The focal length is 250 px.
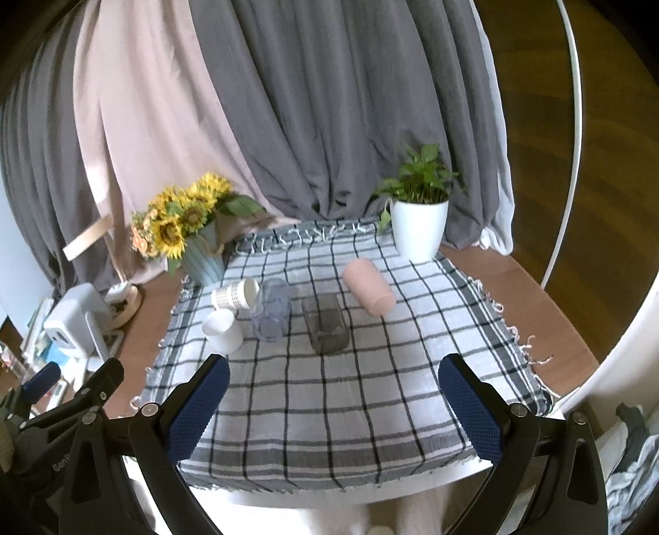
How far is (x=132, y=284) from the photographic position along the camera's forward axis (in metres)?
0.683

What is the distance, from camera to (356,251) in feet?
2.154

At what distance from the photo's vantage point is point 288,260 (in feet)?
2.178

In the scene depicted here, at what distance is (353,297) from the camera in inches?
20.47

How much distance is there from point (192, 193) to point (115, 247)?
0.410 m

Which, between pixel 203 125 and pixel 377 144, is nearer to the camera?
pixel 203 125

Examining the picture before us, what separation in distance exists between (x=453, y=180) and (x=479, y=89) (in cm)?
25.2

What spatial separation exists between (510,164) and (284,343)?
2.215 feet

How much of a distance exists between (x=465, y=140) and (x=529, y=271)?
356 mm

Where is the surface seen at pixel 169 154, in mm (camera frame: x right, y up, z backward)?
(-439, 346, -512)

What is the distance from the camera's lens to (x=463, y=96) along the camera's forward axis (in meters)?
0.377

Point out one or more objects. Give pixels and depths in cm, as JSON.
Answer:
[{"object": "white cup", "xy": [223, 332], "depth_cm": 39.7}]

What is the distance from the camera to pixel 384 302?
1.465 feet

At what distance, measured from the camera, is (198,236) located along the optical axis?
521mm

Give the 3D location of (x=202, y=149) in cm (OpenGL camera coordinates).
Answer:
(-33.3, 34.2, -52.4)

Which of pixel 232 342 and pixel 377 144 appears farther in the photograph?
pixel 377 144

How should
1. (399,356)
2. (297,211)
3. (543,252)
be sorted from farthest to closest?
(297,211) → (543,252) → (399,356)

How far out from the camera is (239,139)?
0.575 m
